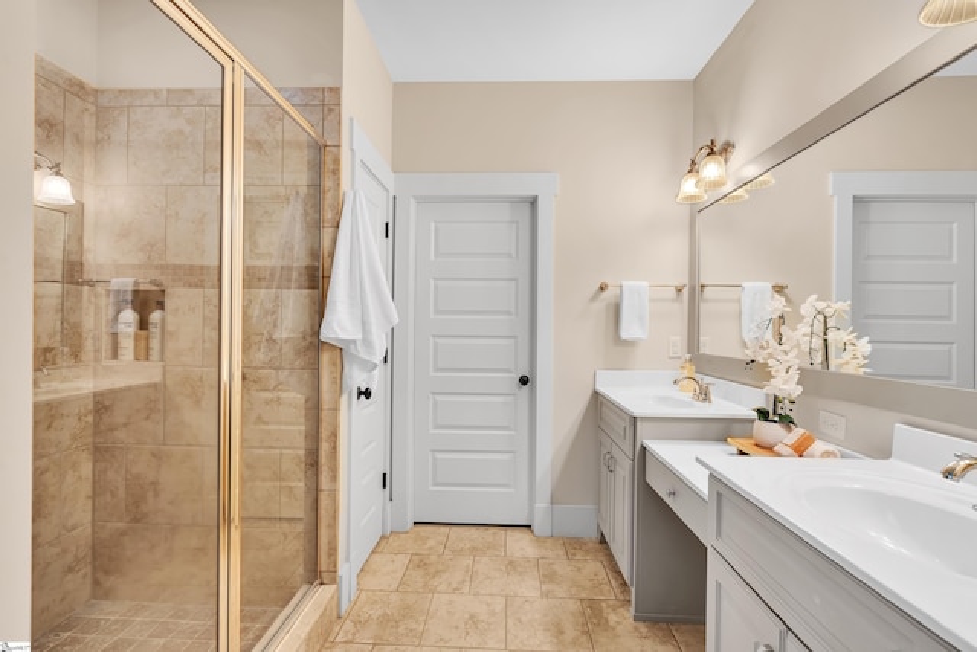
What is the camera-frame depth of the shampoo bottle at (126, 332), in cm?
103.6
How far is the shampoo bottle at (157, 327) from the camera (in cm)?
112.4
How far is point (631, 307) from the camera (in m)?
2.639
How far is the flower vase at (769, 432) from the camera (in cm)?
156.0
